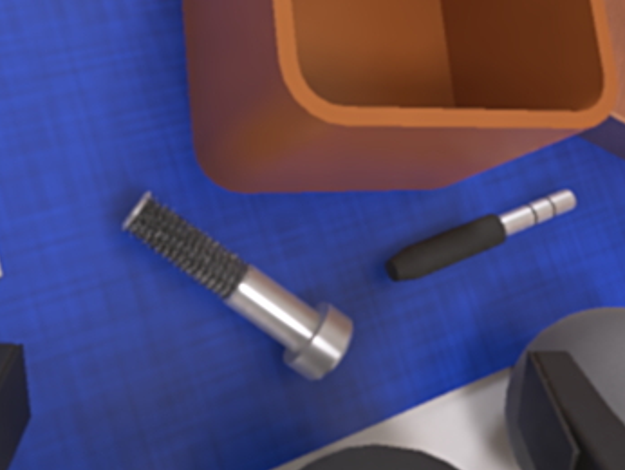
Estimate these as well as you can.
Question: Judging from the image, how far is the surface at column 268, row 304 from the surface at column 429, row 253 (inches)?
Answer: 2.0

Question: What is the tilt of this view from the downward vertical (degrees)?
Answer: 25

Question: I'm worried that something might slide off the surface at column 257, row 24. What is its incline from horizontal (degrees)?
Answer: 90

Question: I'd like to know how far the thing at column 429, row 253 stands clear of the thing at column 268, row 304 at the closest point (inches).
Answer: 0.8

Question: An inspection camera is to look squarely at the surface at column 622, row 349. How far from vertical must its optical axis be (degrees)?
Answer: 50

